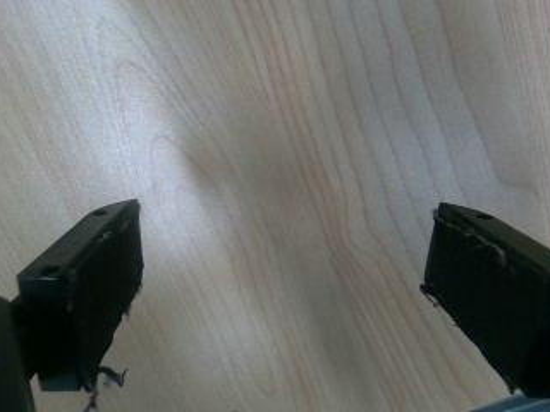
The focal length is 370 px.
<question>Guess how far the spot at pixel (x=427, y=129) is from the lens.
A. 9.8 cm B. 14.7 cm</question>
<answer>B. 14.7 cm</answer>
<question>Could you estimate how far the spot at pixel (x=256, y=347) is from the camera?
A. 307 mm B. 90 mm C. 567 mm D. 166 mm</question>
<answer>D. 166 mm</answer>
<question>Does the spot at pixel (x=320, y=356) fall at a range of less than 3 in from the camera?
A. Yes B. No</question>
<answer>B. No</answer>
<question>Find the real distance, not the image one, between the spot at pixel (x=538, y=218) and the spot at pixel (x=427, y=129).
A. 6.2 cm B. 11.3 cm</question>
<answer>A. 6.2 cm</answer>
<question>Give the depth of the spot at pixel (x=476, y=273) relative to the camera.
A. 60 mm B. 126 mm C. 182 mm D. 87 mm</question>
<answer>D. 87 mm</answer>
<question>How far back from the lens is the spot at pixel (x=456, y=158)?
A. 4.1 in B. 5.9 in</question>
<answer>B. 5.9 in</answer>
